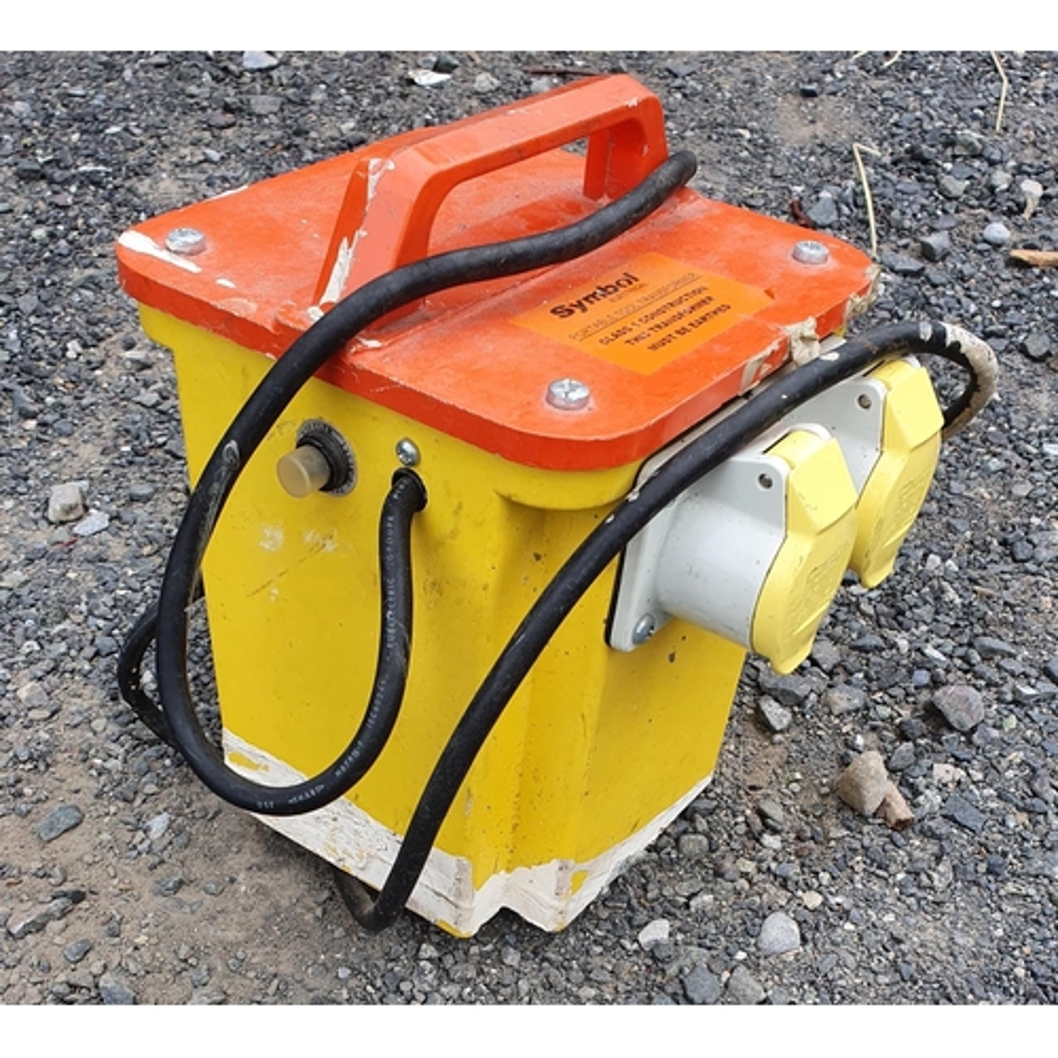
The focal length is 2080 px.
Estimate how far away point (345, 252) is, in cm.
71.6
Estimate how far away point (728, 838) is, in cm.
93.2
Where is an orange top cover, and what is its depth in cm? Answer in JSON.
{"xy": [536, 322], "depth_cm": 73.0}
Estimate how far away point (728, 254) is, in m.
0.783
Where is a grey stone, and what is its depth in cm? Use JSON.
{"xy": [39, 917], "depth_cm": 87.0}
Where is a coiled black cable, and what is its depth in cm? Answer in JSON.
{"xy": [398, 502], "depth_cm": 70.5}
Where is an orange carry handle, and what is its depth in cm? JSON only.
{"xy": [479, 151], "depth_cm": 71.4}
